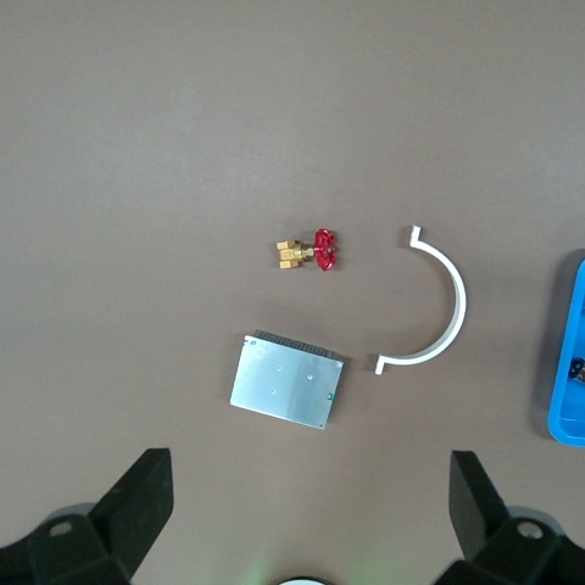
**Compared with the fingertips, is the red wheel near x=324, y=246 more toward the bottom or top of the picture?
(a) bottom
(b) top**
b

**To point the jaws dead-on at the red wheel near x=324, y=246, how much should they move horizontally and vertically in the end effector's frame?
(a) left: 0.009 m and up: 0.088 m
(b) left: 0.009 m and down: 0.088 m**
a

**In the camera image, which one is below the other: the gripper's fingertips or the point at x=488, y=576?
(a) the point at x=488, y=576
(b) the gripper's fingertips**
a

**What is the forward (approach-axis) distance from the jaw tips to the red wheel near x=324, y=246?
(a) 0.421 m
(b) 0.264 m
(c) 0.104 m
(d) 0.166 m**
a

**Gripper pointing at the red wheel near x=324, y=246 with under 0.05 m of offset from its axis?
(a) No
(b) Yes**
a

